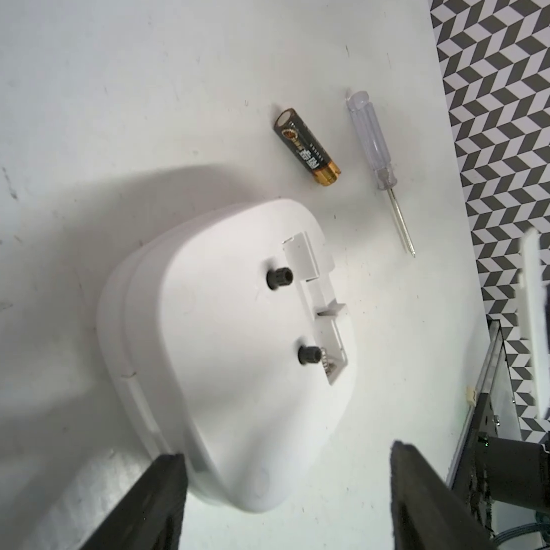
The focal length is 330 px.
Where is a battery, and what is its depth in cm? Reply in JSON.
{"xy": [293, 131], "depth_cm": 19.1}
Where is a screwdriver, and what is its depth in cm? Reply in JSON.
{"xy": [360, 106], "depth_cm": 26.8}
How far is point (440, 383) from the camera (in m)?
0.356
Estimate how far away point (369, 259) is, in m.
0.268
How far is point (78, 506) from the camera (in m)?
0.098
